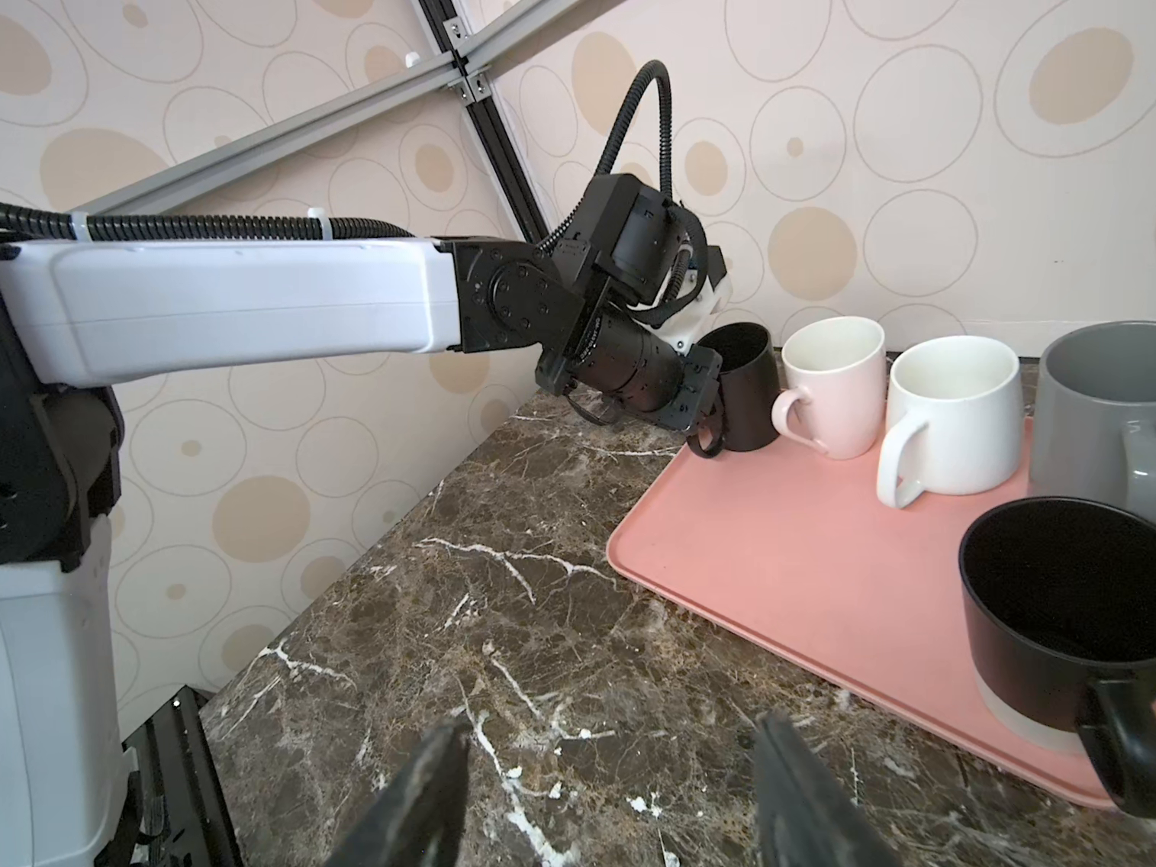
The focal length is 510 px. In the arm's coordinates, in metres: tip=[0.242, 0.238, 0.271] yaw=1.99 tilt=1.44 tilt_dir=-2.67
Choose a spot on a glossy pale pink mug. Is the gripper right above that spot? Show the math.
Glossy pale pink mug: at (829, 388)
Where the gripper would land: below the picture
Gap right in the picture: about 0.134 m
Gap up in the picture: about 0.319 m
Picture right, in the arm's axes = (cos(yaw), sin(yaw)) = (cos(1.99), sin(1.99)) = (-0.407, 0.913)
Picture up, in the arm's axes = (-sin(yaw), cos(yaw)) = (-0.913, -0.407)
Move = gap right * picture right + gap up * picture up = 0.134 * (-0.407, 0.913) + 0.319 * (-0.913, -0.407) = (-0.346, -0.007) m
Target = tip + move = (0.242, 0.238) + (-0.346, -0.007) = (-0.104, 0.231) m
Length of the move = sqrt((-0.346)^2 + (-0.007)^2) = 0.346 m
Lined up (within 0.02 m)? 0.346 >= 0.02, so no
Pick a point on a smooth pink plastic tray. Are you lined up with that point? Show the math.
Smooth pink plastic tray: at (790, 555)
Where the gripper would land: below the picture
Gap right in the picture: about 0.065 m
Gap up in the picture: about 0.250 m
Picture right, in the arm's axes = (cos(yaw), sin(yaw)) = (cos(1.99), sin(1.99)) = (-0.407, 0.913)
Picture up, in the arm's axes = (-sin(yaw), cos(yaw)) = (-0.913, -0.407)
Move = gap right * picture right + gap up * picture up = 0.065 * (-0.407, 0.913) + 0.250 * (-0.913, -0.407) = (-0.255, -0.042) m
Target = tip + move = (0.242, 0.238) + (-0.255, -0.042) = (-0.013, 0.196) m
Length of the move = sqrt((-0.255)^2 + (-0.042)^2) = 0.258 m
Lined up (within 0.02 m)? 0.258 >= 0.02, so no
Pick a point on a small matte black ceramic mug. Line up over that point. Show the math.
Small matte black ceramic mug: at (741, 388)
Where the gripper would land: below the picture
Gap right in the picture: about 0.072 m
Gap up in the picture: about 0.384 m
Picture right, in the arm's axes = (cos(yaw), sin(yaw)) = (cos(1.99), sin(1.99)) = (-0.407, 0.913)
Picture up, in the arm's axes = (-sin(yaw), cos(yaw)) = (-0.913, -0.407)
Move = gap right * picture right + gap up * picture up = 0.072 * (-0.407, 0.913) + 0.384 * (-0.913, -0.407) = (-0.380, -0.091) m
Target = tip + move = (0.242, 0.238) + (-0.380, -0.091) = (-0.138, 0.147) m
Length of the move = sqrt((-0.380)^2 + (-0.091)^2) = 0.391 m
Lined up before moving (within 0.02 m)? 0.391 >= 0.02, so no
